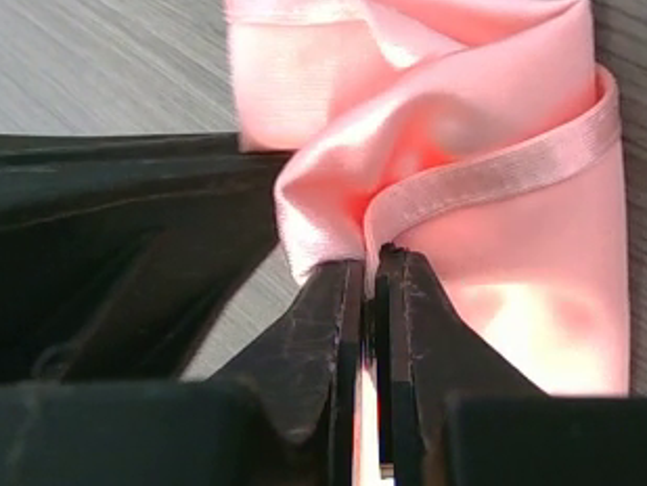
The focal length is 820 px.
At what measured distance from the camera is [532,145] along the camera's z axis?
0.423 feet

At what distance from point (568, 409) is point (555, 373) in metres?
0.128

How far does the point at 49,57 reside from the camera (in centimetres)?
32.8

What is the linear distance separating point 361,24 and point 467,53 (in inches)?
1.09

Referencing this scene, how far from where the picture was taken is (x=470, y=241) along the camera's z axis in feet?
0.456

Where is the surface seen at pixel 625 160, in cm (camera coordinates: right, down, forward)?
(5.3, -1.4, 14.0)

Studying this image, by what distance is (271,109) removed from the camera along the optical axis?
0.160 meters

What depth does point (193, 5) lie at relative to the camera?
0.754 ft

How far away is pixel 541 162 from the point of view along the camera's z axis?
131 millimetres

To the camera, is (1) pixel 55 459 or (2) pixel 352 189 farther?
(2) pixel 352 189

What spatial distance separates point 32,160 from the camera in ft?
0.467

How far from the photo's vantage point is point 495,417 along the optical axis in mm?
38

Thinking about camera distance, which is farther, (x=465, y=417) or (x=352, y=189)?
(x=352, y=189)

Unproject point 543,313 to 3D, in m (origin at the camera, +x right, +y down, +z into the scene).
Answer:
(0.040, 0.013, 0.148)

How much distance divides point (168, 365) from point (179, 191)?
35mm

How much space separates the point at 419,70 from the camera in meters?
0.131

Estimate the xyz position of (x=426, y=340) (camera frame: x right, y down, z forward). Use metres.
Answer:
(0.012, 0.011, 0.098)

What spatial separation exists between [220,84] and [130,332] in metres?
0.102

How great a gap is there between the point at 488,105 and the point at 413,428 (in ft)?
0.221

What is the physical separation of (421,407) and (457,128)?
6.5 centimetres

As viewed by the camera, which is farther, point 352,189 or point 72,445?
point 352,189
